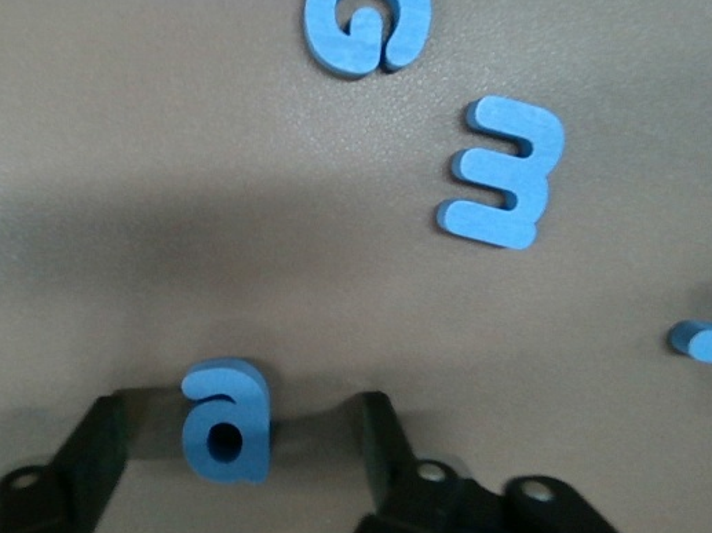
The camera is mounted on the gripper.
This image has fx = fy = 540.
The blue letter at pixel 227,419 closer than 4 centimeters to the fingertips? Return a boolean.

true

